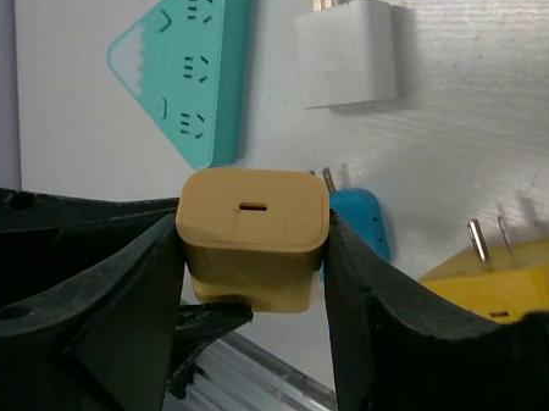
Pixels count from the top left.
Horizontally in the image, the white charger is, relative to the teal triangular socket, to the right.
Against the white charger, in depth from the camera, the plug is closer.
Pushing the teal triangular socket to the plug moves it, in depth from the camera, closer
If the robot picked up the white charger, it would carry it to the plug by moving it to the left in the frame.
